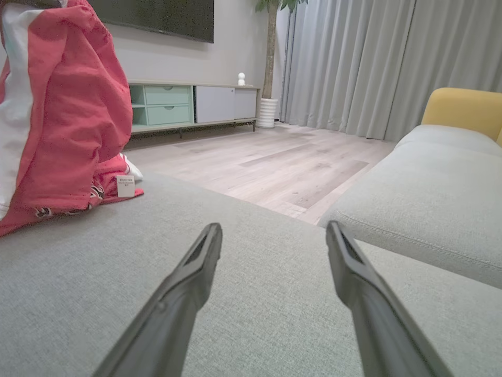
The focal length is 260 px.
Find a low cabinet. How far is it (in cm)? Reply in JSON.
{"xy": [186, 104], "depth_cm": 221.3}
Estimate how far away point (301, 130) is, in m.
3.506
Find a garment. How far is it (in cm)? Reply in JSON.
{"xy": [55, 104], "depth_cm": 29.0}
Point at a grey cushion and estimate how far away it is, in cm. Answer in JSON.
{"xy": [92, 304], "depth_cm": 21.5}
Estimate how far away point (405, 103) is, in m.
3.069
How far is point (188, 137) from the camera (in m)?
2.531
